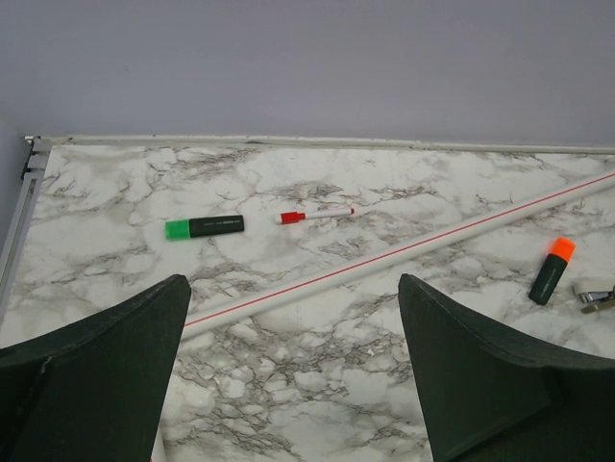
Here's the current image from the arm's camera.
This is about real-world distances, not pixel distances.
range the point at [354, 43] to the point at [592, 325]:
48.3 cm
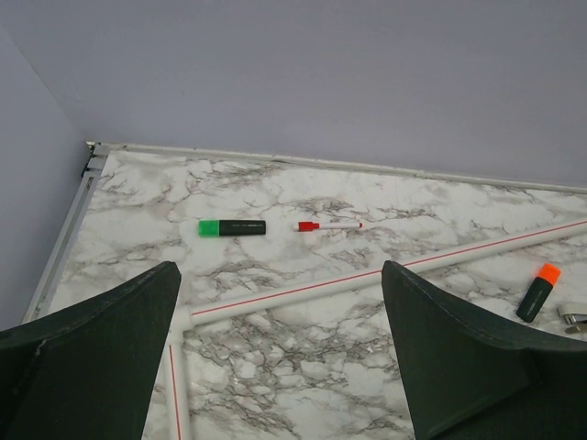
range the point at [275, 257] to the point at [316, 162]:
19.8 cm
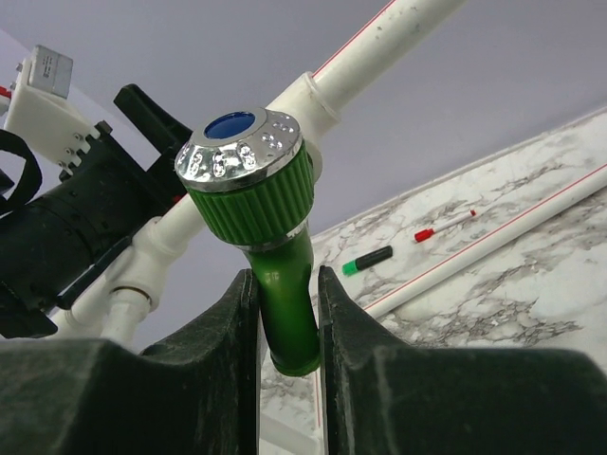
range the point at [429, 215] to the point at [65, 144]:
56.3 cm
